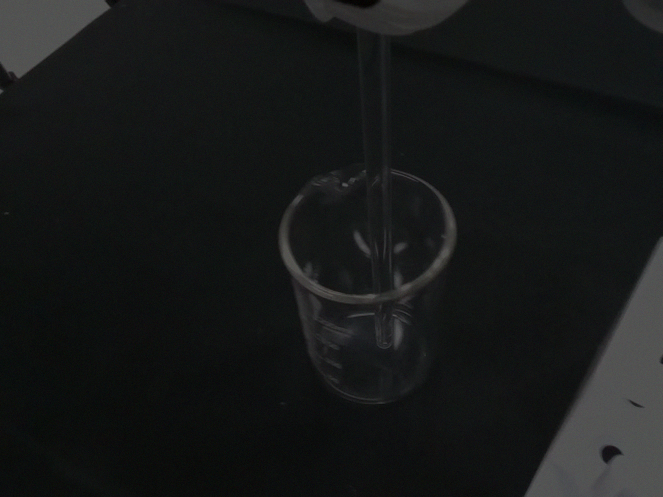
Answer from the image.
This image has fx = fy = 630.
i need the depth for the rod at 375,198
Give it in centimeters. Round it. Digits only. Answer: 27
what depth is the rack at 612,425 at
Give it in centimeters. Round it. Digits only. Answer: 29
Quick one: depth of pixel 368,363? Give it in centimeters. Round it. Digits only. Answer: 27
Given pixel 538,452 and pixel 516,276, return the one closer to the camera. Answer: pixel 538,452
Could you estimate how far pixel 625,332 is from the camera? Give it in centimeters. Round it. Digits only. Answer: 31
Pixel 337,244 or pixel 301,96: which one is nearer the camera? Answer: pixel 337,244
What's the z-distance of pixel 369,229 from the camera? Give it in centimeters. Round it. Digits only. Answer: 28
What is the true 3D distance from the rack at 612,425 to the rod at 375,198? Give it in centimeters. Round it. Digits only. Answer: 15
